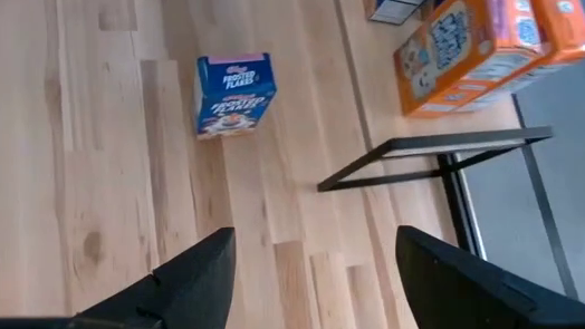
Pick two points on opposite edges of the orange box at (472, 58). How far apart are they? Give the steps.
Physical span ≈ 8.2 cm
Endpoints: (437, 6), (492, 87)
Span in pixels = √((492 - 437)² + (87 - 6)²) = 98 px
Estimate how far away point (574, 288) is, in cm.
168.7
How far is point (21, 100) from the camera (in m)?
0.398
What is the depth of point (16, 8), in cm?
41.8
